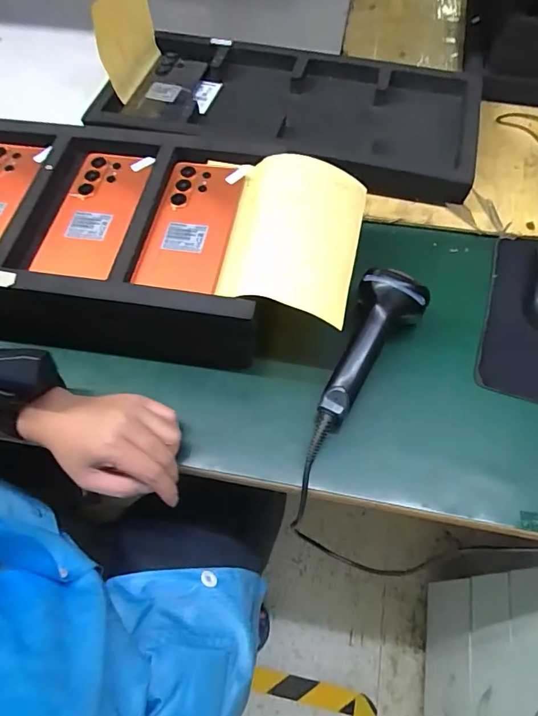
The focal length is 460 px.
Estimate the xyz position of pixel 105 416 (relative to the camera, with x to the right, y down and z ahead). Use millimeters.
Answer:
(-138, 50, 384)

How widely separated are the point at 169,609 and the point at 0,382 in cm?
30.6

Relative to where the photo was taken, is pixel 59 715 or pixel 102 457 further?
pixel 102 457

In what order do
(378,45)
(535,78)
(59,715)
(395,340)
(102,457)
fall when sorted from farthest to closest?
(378,45), (535,78), (395,340), (102,457), (59,715)

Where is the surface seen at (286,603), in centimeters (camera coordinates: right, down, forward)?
(3.9, 55.0, 101.8)

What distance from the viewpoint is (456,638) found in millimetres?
778

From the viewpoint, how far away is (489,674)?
674 millimetres

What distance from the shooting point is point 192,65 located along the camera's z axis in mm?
684

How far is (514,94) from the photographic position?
2.134 ft

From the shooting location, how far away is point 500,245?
0.533 meters

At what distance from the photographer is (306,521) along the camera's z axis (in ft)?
3.614

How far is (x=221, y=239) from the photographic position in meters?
0.459

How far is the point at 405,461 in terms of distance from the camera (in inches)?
16.95

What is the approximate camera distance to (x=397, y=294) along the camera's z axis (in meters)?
0.428

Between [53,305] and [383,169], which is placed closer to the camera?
[53,305]

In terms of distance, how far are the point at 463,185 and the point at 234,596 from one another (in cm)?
54.9

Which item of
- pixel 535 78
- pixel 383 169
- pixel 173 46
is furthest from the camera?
pixel 173 46

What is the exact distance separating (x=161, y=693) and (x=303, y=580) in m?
0.653

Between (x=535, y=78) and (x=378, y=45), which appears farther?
(x=378, y=45)

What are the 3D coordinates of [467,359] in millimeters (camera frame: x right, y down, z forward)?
(200, 2, 460)

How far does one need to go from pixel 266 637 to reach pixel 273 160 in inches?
37.89

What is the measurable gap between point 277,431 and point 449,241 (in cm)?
30.7

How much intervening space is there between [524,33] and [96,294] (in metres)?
0.655
